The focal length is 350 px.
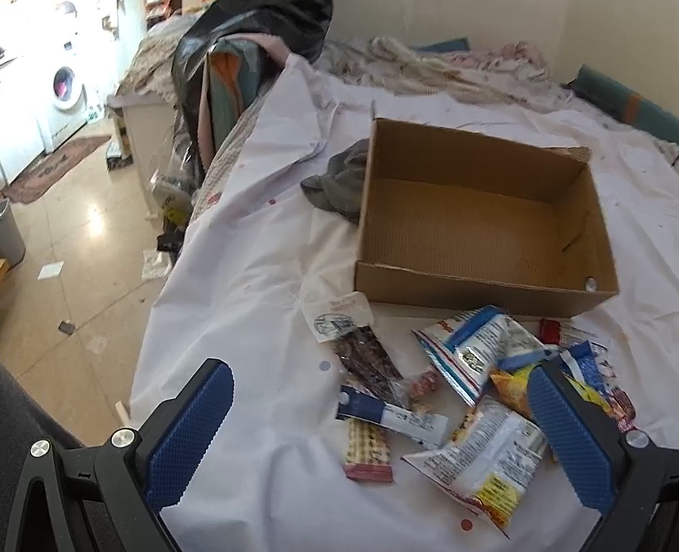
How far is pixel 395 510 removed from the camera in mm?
212

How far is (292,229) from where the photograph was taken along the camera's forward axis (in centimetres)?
45.0

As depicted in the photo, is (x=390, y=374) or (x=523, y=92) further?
(x=523, y=92)

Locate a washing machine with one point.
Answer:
(65, 93)

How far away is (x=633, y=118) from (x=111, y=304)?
206.7cm

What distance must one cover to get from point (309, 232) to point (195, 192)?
0.439m

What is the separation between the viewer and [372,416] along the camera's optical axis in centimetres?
25.6

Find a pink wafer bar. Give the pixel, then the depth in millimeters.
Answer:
(369, 446), 252 millimeters

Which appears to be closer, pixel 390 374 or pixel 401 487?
pixel 401 487

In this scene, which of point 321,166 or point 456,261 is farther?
point 321,166

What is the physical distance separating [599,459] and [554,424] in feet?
0.084

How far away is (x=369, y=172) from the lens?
13.20 inches

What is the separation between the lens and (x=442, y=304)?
0.353 meters

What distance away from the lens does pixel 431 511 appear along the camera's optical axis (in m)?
0.213

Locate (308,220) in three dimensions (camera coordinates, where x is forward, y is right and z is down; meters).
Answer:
(0.466, -0.042, -0.074)

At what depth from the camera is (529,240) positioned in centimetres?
41.2

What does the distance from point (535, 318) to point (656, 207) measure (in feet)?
1.805

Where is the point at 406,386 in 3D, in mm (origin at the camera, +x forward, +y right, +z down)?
(286, 56, 95)

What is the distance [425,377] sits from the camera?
0.964ft
